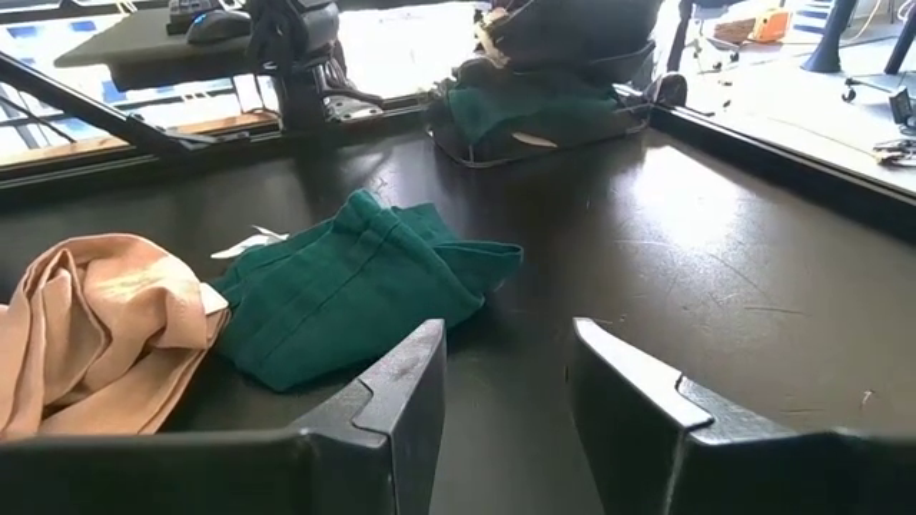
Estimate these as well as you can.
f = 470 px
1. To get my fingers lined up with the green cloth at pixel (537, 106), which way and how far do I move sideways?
right 5.5 cm
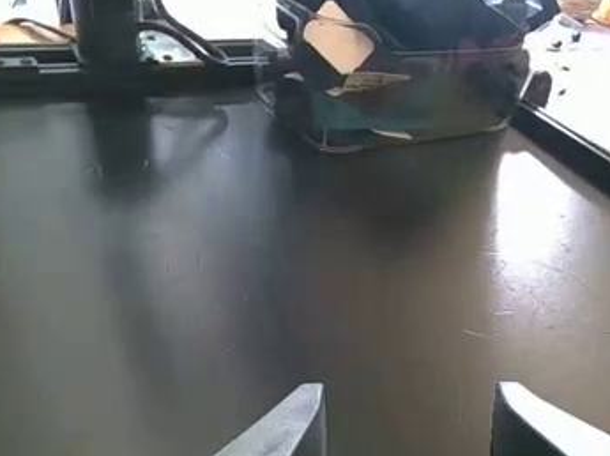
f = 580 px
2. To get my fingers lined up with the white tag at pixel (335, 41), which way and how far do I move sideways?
left 3.0 cm
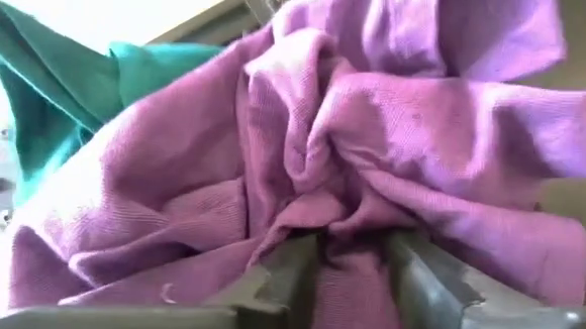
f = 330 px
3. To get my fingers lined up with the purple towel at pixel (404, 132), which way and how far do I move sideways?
right 1.1 cm
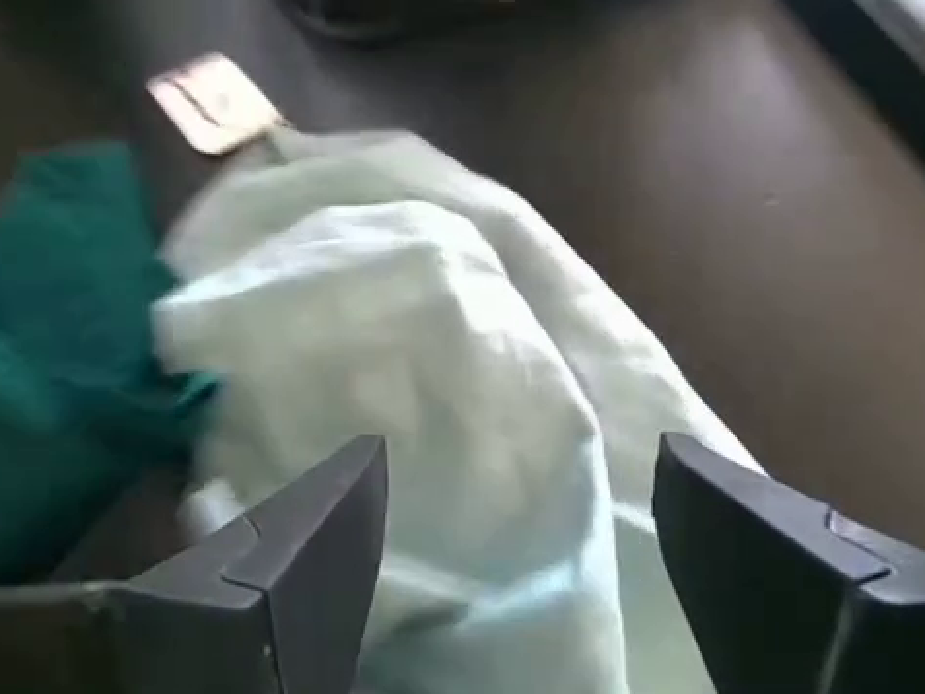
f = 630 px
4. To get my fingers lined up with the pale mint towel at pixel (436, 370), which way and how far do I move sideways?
left 1.7 cm
